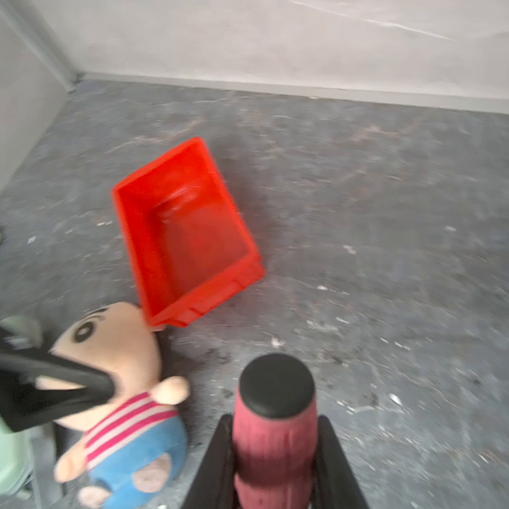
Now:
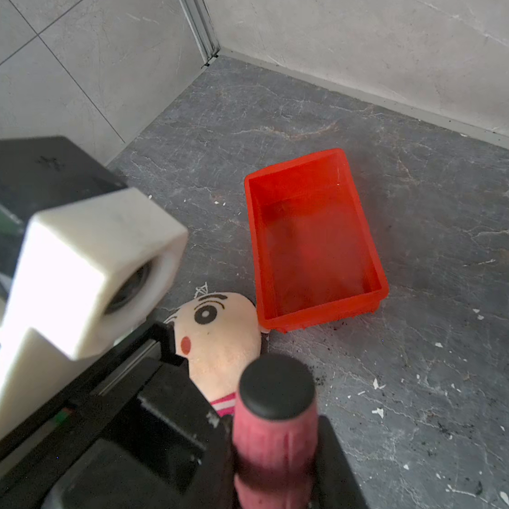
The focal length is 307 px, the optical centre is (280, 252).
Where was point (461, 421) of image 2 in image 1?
[351, 347]
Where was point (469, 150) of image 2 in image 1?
[320, 109]
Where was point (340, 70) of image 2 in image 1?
[197, 66]
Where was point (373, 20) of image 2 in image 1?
[204, 11]
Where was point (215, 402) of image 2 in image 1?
[110, 414]
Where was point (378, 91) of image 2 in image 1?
[236, 77]
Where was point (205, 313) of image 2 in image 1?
[83, 331]
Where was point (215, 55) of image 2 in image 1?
[78, 80]
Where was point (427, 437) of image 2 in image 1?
[325, 372]
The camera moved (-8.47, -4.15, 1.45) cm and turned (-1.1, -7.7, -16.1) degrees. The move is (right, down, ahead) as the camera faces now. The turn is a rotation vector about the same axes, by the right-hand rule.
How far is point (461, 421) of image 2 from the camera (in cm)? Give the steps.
In image 1: (351, 347)
Lens distortion: small, but non-square pixels can throw off triangulation
Estimated depth ~ 28.8 cm
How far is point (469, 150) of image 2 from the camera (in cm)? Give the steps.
In image 1: (320, 109)
Lens distortion: small, but non-square pixels can throw off triangulation
Estimated depth ~ 41.0 cm
